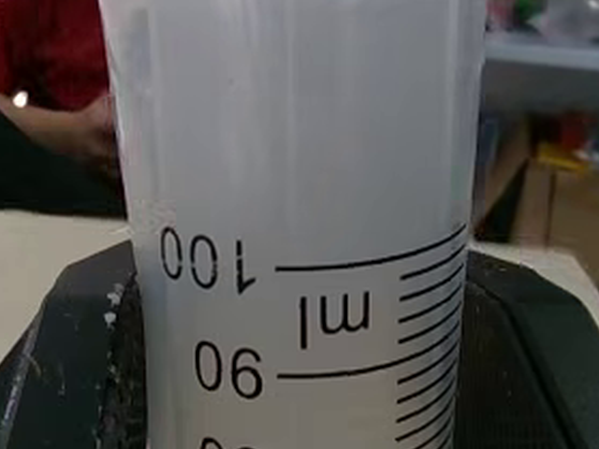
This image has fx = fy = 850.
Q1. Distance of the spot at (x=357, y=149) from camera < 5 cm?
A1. No

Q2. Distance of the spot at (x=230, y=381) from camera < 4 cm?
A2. No

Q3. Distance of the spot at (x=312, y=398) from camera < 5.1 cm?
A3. No

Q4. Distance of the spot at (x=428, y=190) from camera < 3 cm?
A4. No

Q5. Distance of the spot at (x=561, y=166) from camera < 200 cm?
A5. Yes

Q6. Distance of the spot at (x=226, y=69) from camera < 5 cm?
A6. No

